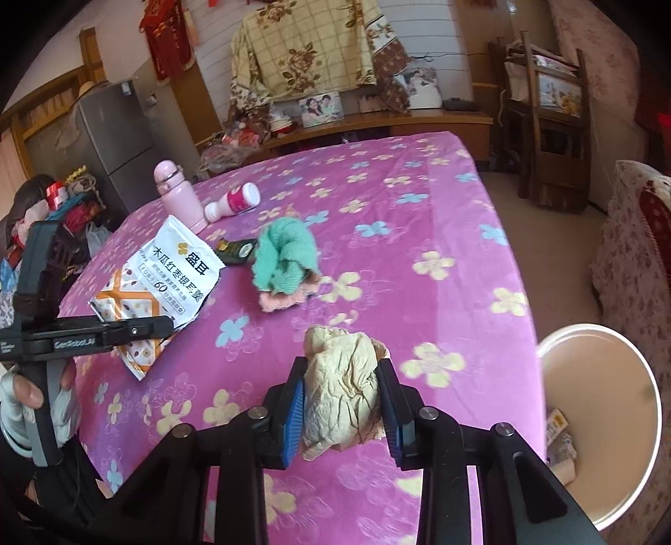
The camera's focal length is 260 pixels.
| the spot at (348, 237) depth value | 29.9 cm. |
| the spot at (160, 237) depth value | 18.0 cm. |
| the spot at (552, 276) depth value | 67.7 cm. |
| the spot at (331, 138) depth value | 129.0 cm. |
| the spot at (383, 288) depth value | 23.1 cm. |
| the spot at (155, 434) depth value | 17.1 cm. |
